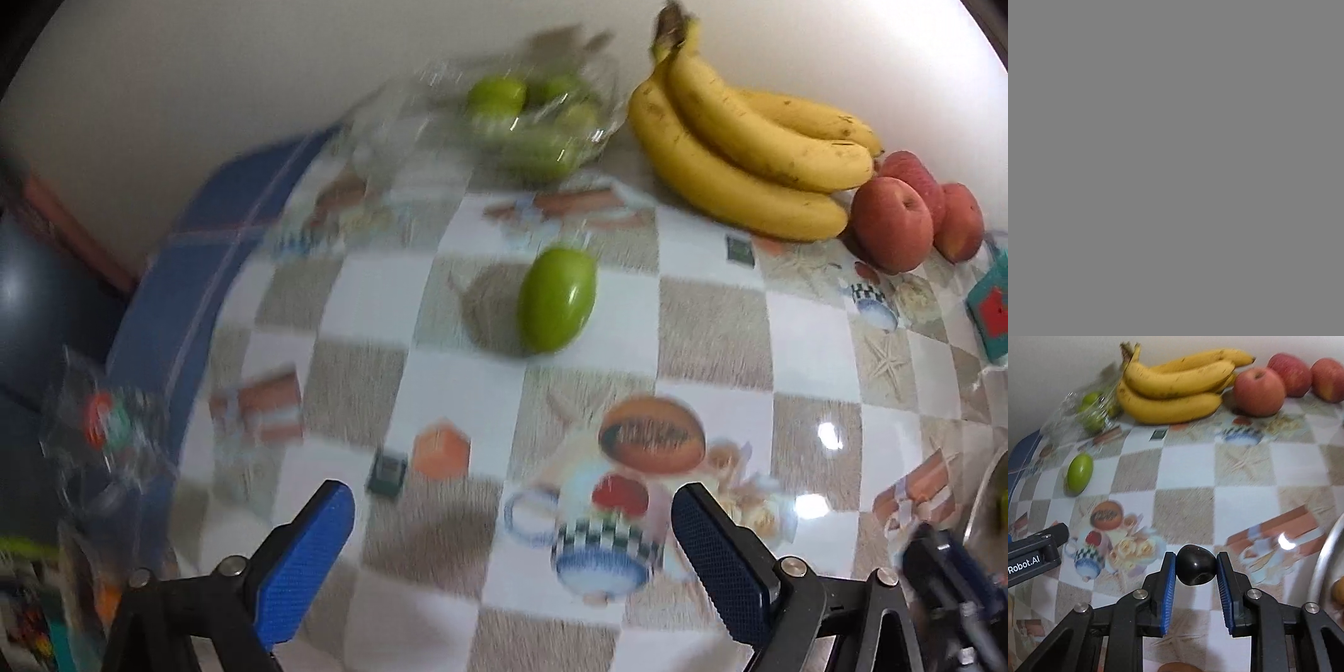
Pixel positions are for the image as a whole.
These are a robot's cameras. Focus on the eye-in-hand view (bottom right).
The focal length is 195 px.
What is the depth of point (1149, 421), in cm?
26.3
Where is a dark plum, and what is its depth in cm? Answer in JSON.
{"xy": [1196, 565], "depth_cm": 11.2}
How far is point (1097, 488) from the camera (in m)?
0.244
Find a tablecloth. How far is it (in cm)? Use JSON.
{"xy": [1184, 468], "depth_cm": 22.2}
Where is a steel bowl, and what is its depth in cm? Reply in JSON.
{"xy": [1334, 531], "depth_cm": 13.0}
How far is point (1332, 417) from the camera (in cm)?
21.7
